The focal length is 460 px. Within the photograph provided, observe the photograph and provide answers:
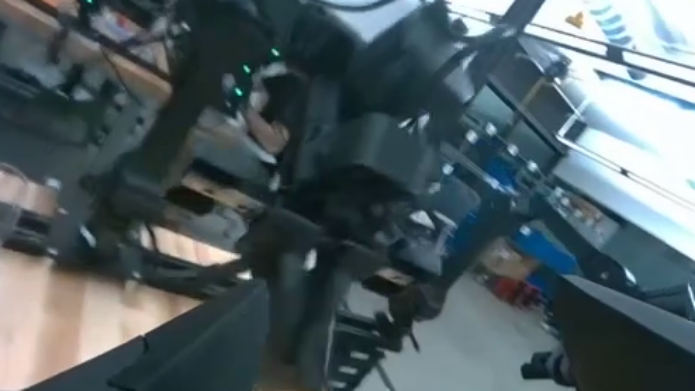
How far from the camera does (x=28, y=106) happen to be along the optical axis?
2.687 m

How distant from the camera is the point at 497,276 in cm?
595.6

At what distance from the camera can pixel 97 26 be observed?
6.006ft

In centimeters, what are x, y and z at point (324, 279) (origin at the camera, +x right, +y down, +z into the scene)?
(-1.3, 4.9, 26.6)

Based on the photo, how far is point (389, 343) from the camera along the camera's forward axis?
0.986 meters

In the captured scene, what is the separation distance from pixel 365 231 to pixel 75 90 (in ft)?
10.628

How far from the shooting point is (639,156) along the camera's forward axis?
16.033ft

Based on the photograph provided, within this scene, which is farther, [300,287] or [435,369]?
[435,369]

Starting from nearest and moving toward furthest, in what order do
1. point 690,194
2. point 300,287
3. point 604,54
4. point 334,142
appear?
1. point 300,287
2. point 334,142
3. point 604,54
4. point 690,194

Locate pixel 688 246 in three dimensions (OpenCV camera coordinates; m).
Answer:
(3.516, 0.525, 4.424)

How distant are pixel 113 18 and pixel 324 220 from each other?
2.025 m

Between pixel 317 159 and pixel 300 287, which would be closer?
pixel 300 287

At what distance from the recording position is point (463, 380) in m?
3.278

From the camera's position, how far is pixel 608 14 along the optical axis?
3454 millimetres

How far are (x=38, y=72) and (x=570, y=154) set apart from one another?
206.33 inches

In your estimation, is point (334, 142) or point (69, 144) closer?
point (334, 142)

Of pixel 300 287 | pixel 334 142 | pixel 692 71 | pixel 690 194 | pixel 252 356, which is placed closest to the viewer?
pixel 252 356

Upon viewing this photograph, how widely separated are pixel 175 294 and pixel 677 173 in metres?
5.342

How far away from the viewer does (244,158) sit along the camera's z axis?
0.873ft

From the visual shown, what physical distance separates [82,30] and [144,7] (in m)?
0.299

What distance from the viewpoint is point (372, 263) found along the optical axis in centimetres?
28.3

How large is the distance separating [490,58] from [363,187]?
552mm

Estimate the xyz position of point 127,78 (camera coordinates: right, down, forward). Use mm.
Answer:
(-835, -445, 1805)
